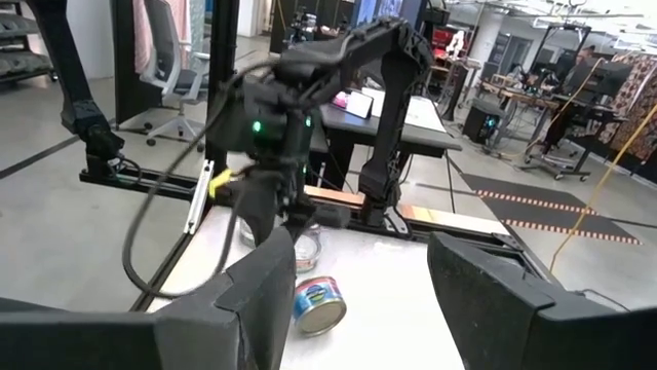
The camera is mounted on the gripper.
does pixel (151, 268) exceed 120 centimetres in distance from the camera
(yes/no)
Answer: No.
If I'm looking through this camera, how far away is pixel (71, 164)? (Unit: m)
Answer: 2.213 metres.
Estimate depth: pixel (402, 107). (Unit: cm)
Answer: 61.5 centimetres.
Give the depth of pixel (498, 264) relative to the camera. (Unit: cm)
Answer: 7.8 centimetres.
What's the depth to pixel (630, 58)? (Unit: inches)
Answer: 171.5 inches.
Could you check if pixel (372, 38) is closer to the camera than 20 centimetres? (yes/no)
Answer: No.
